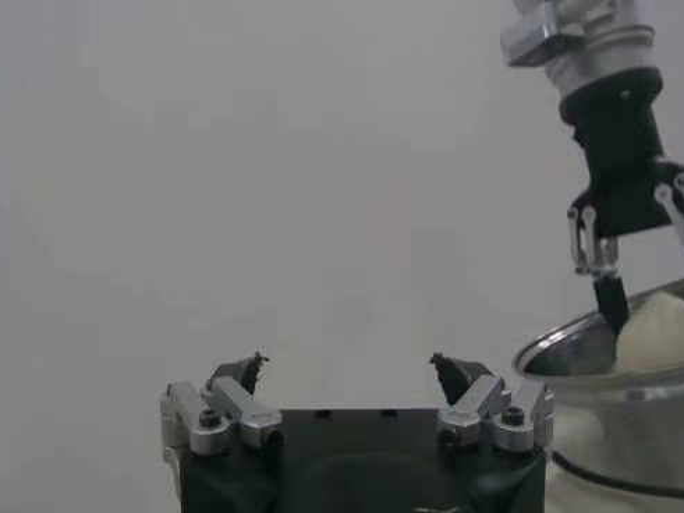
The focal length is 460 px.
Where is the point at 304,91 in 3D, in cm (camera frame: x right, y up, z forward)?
(-5.2, 22.7, 62.9)

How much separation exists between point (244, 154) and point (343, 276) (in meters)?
0.21

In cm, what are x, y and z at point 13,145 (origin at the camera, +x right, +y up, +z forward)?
(-43.3, 14.6, 58.2)

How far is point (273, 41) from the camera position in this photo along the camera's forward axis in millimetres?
629

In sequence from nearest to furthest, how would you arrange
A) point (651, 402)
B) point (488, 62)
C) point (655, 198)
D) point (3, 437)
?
point (651, 402) < point (655, 198) < point (3, 437) < point (488, 62)

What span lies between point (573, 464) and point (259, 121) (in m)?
0.52

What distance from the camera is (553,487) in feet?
1.14

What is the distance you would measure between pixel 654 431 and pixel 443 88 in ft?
1.69

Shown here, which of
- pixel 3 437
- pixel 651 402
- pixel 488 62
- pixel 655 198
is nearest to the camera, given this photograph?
pixel 651 402

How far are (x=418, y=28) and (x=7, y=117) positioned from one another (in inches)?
22.62

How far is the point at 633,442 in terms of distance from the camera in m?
0.28

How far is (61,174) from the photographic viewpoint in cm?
58.7

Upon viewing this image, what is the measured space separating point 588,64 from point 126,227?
0.54m

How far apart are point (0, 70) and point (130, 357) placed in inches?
16.31

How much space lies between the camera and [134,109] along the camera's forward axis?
1.963 ft

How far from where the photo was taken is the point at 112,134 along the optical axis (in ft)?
1.95

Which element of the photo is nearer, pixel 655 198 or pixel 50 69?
pixel 655 198

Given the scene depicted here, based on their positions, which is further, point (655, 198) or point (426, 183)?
point (426, 183)

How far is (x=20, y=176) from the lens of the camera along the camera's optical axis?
1.907ft

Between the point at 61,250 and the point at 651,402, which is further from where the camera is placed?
the point at 61,250

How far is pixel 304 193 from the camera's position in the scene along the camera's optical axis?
620 mm

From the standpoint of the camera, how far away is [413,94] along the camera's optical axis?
0.65 meters

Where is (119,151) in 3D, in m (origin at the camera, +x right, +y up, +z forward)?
(-0.296, 0.139, 0.595)
